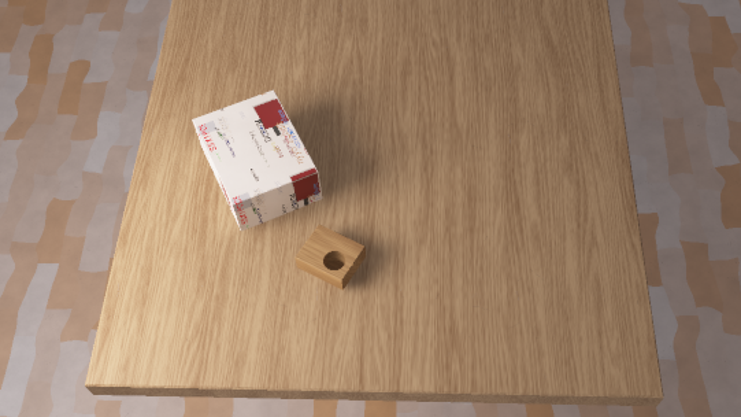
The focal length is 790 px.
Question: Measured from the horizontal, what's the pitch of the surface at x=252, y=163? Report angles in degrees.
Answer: about 0°

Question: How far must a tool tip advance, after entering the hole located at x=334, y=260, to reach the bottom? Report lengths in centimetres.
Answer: about 2.1 cm

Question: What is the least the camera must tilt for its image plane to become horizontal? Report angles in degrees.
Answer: about 34°

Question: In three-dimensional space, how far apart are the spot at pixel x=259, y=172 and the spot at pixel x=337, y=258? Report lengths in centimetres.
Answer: about 13.2 cm

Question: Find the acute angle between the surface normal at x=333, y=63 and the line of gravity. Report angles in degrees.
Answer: about 0°

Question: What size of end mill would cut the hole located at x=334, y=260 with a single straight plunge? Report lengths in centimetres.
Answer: about 2.5 cm

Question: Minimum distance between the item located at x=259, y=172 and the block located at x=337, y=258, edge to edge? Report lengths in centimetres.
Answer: about 4.5 cm

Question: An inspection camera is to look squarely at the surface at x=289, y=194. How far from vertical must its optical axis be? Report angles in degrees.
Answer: about 90°

